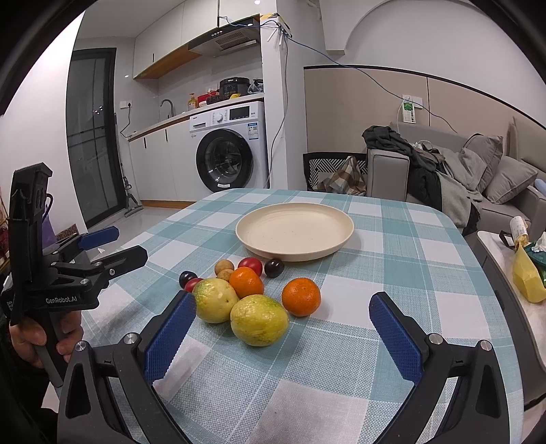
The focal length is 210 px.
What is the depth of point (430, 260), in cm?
28.6
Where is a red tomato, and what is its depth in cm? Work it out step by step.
Location: (251, 262)
Opposite edges: (241, 260), (262, 269)
Apparent span = sqrt((262 - 241)^2 + (269 - 260)^2) = 23 px
Actual span: about 3.0 cm
Distance from the camera = focal length * actual span / apparent span = 210 * 3.0 / 23 = 27.4 cm
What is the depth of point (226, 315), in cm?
19.8
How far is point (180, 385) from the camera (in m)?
0.141
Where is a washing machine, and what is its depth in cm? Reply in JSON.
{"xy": [228, 136], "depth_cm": 127.9}
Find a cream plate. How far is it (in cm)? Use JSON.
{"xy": [292, 232], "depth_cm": 38.6}
